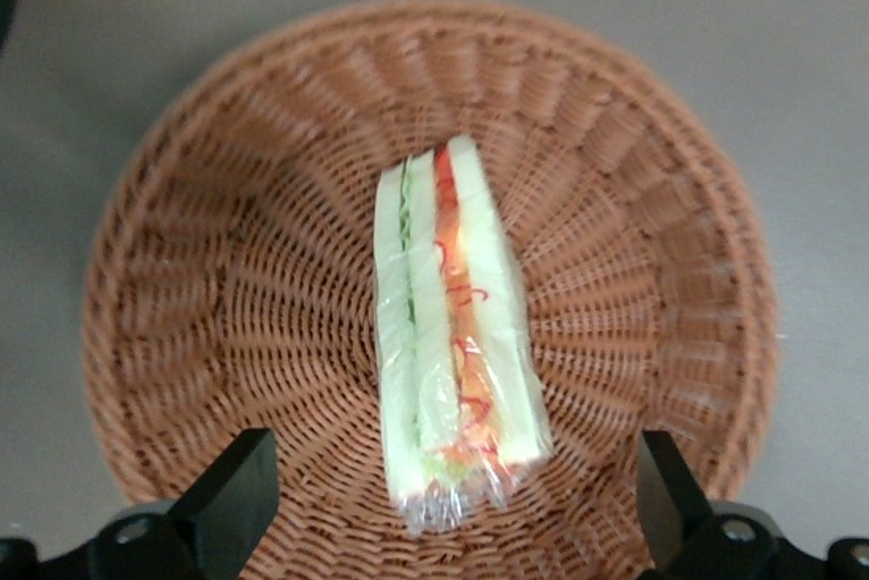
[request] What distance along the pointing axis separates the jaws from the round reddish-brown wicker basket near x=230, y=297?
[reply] 13.5 centimetres.
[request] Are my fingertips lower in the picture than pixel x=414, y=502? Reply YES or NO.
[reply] NO.
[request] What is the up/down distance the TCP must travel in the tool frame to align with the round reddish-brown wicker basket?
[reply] 0.4 centimetres up.
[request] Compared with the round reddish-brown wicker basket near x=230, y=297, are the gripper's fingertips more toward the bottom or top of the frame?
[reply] Bottom.
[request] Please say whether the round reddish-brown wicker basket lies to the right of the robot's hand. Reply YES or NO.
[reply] NO.
